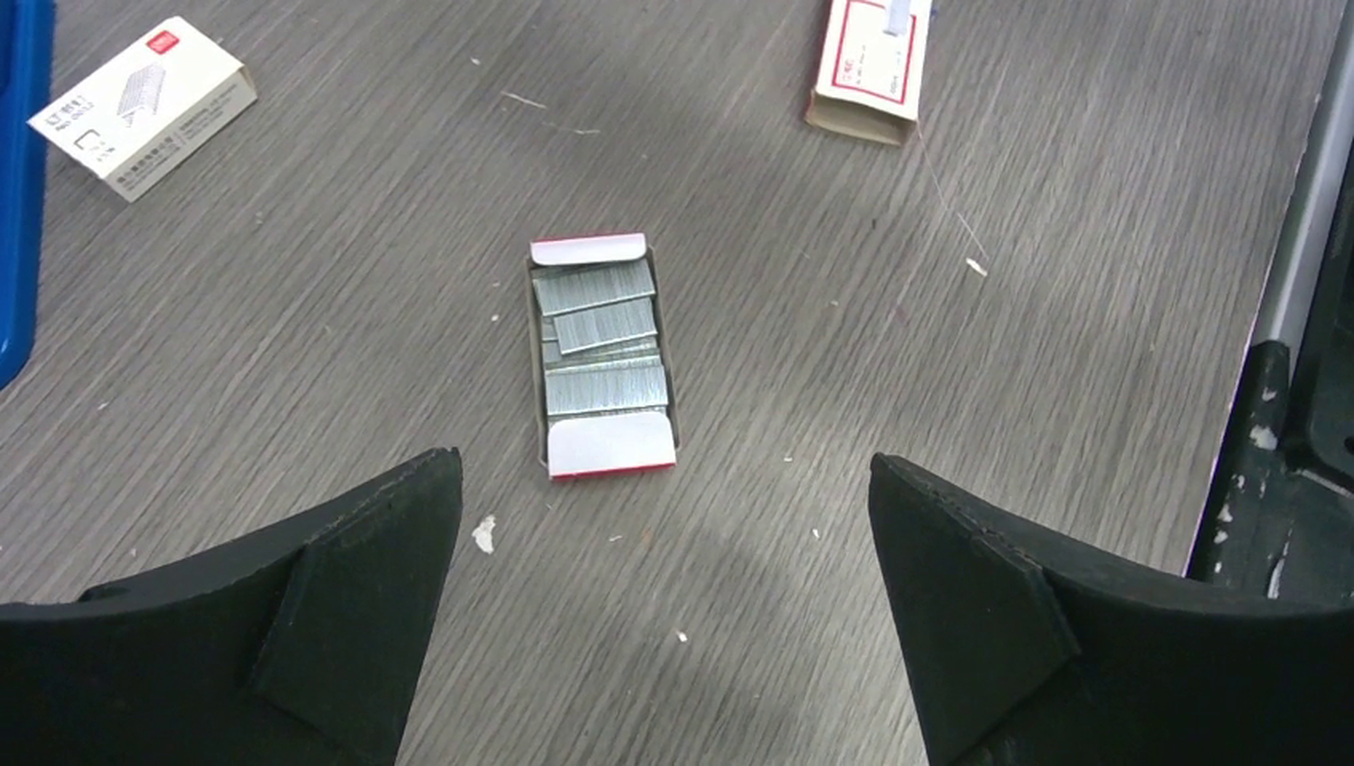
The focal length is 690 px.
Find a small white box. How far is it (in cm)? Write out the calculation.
Pixel: (162, 96)
Endpoints: (80, 162), (219, 47)
Size in the image = sqrt((219 - 80)^2 + (162 - 47)^2) = 180 px
Real size ≈ 5.6 cm
Depth = focal length * real size / size in the image = 690 * 5.6 / 180 = 21.5 cm
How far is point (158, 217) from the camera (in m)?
0.22
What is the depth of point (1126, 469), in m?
0.22
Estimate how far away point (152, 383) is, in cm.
20.3
